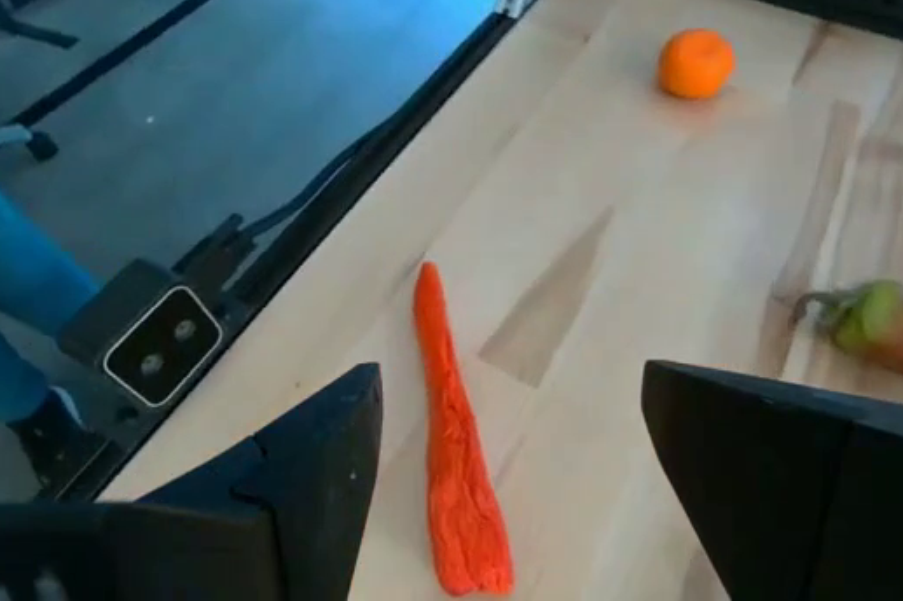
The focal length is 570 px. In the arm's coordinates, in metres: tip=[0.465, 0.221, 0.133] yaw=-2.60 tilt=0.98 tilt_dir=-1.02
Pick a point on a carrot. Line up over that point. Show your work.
Carrot: pixel (474, 565)
Spot straight below the gripper: (496, 530)
Offset right in the picture ≈ -0.008 m
Offset up in the picture ≈ -0.011 m
Picture right, in the arm's axes = (cos(yaw), sin(yaw)) = (cos(-2.60), sin(-2.60)) = (-0.857, -0.516)
Picture up, in the arm's axes = (-sin(yaw), cos(yaw)) = (0.516, -0.857)
Move = offset right · picture right + offset up · picture up = -0.008 · (-0.857, -0.516) + (-0.011) · (0.516, -0.857) = (0.001, 0.014) m
New position = tip + move = (0.465, 0.221) + (0.001, 0.014) = (0.466, 0.235) m
Distance to move = √(0.001² + 0.014²) = 0.014 m
Lined up already (within 0.02 m)? 0.014 < 0.02, so yes
